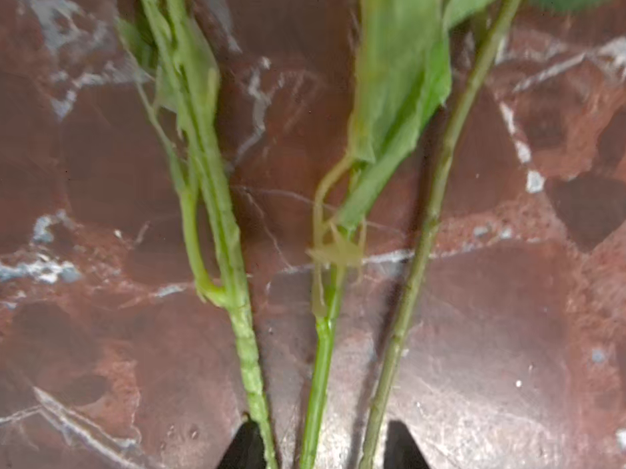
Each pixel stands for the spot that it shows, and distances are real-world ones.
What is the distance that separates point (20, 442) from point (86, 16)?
4.89 inches

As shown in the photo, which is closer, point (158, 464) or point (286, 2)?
point (286, 2)

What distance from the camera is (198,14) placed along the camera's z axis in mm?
123

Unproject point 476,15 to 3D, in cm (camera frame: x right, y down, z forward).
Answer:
(4.7, -6.0, 12.4)

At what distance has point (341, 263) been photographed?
13.4cm

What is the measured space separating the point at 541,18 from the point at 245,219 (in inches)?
4.10

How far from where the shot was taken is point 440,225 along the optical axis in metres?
0.138

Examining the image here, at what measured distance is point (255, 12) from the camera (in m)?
0.123

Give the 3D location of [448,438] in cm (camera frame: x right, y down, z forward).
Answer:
(4.5, 6.2, 15.3)

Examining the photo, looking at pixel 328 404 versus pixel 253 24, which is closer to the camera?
pixel 253 24

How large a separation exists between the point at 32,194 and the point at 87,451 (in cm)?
7.8

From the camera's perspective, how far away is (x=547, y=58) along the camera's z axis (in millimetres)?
128

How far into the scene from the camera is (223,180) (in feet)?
0.410

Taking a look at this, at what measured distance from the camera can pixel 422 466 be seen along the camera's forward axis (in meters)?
0.082

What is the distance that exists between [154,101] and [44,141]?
34mm

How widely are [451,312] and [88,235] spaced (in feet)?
0.373

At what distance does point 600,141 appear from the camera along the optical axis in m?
0.134

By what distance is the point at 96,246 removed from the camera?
0.136 m

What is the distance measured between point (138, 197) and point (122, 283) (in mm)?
25

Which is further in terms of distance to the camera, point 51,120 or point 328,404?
point 328,404

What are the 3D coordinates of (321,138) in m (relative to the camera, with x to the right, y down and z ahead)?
(0.003, -0.027, 0.131)
